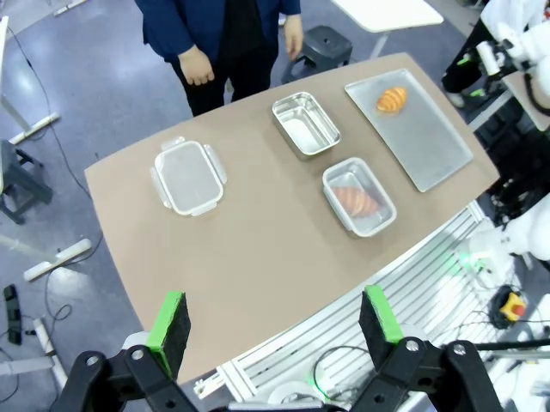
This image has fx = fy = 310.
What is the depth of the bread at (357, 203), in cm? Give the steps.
Physical size ≈ 10.0 cm
Edges: (342, 187), (369, 215)
Size in the image = sqrt((369 - 342)^2 + (215 - 187)^2) = 39 px
Depth = focal length * physical size / size in the image = 310 * 10.0 / 39 = 79.5 cm
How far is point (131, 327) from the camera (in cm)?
141.6
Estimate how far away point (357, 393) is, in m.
0.719
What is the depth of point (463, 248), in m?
0.935
